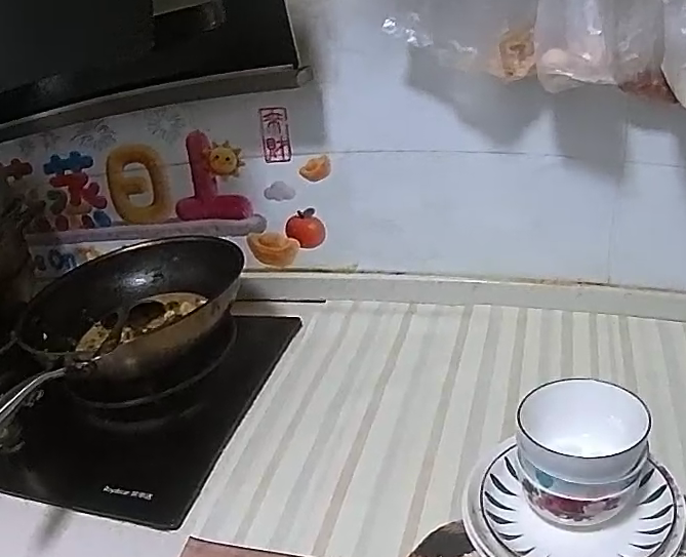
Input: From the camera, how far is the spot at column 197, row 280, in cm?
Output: roughly 91.5 cm
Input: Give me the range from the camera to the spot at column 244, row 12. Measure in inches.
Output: roughly 29.0 in
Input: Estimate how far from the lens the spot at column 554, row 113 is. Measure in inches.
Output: roughly 31.2 in
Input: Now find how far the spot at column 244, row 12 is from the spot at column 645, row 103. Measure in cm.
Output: roughly 51.8 cm
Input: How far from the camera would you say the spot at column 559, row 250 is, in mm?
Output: roughly 878 mm
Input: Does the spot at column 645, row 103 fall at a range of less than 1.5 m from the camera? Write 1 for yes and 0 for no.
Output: 1
